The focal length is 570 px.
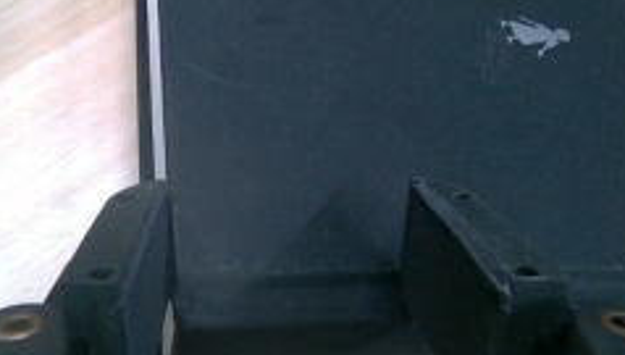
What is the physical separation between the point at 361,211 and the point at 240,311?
3.2cm

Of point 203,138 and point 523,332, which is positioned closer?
point 523,332

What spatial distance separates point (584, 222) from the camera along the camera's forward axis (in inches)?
5.17

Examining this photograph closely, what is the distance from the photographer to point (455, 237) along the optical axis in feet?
0.272

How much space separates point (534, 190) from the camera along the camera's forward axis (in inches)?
5.24

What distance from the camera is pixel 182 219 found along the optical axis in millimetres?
96

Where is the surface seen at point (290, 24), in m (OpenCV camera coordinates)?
(-0.006, -0.038, 0.145)

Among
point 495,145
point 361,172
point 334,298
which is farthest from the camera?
point 495,145

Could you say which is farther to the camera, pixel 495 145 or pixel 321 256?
pixel 495 145

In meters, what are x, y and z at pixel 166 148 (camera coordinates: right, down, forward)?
(-0.027, -0.005, 0.103)

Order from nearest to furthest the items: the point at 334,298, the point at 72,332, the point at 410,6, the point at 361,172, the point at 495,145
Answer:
1. the point at 72,332
2. the point at 334,298
3. the point at 361,172
4. the point at 495,145
5. the point at 410,6

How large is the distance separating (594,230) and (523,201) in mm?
16

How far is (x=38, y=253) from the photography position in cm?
12.6

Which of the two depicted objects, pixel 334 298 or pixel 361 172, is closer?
pixel 334 298

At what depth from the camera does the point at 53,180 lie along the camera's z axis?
13.6 centimetres

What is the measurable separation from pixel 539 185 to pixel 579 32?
2.99 inches

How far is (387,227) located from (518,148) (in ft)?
0.166

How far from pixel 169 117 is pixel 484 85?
87mm

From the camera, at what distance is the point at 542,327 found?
0.238ft

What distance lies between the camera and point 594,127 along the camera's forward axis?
0.529 ft

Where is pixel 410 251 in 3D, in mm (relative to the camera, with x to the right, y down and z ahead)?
(16, 12, 97)

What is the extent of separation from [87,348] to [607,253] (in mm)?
106

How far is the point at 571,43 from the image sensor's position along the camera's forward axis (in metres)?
0.183
